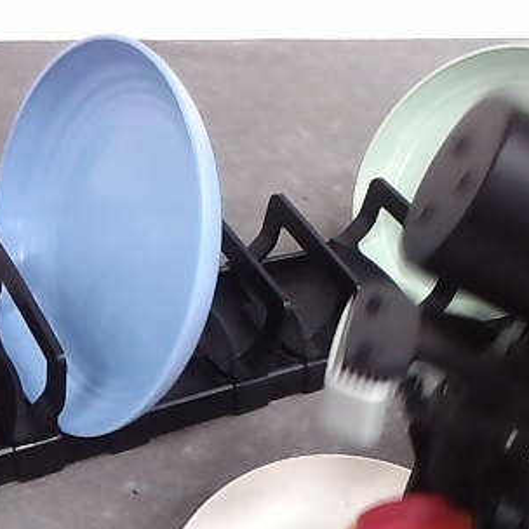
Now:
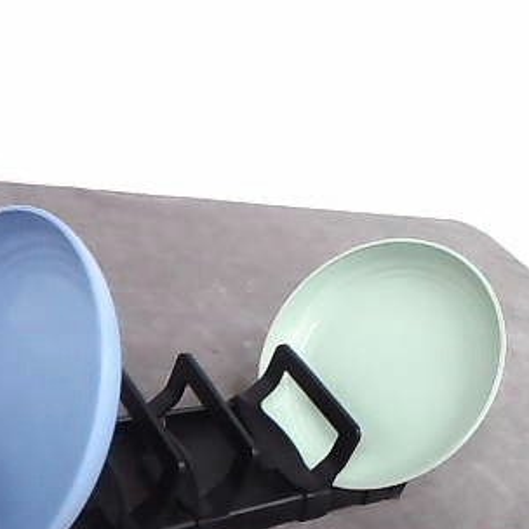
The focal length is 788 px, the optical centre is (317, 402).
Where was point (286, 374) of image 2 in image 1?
[382, 210]
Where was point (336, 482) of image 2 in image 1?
[445, 315]
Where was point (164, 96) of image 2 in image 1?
out of view
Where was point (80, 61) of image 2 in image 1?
out of view
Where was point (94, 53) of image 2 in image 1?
out of view
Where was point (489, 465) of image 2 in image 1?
out of view
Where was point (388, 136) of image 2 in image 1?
out of view
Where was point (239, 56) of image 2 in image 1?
out of view
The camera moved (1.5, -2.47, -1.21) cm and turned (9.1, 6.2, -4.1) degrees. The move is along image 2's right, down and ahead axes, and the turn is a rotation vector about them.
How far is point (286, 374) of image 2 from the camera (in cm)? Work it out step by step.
In image 1: (382, 210)
Lens distortion: small
With the camera's turn undone = (382, 210) rotated by (-9.1, -6.2, 4.1) degrees = (305, 341)
Shift in y = 341 - 374 = -33 px
Pixels from centre = 341 - 402 = -61 px
Depth = (focal length * move down - pixels from centre * move ahead) / shift = (788 * (-2.47) - (-61) * (-1.21)) / (-33) = (-1946.36 - 73.81) / (-33) = -2020.17 / (-33) = 61.2 cm
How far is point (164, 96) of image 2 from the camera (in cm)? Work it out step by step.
In image 1: out of view, so can't triangulate
Depth by eye ≈ 83.4 cm
